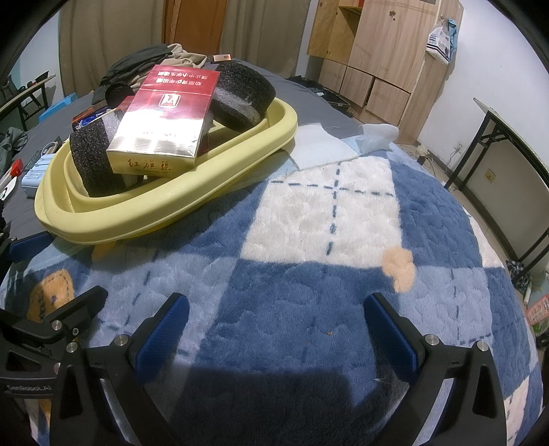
Measured from the camera, the surface at x=197, y=367 is 0.10 metres away.
Of the two, the surface at x=283, y=421 and the surface at x=175, y=91, the farther is the surface at x=175, y=91.
The z-distance from the camera to the surface at x=119, y=315 is 0.11 metres.
Measured from the camera, the surface at x=211, y=73 is 0.13 metres away.
In the comparison between the surface at x=430, y=208 and the surface at x=228, y=374, the closer to the camera is the surface at x=228, y=374.
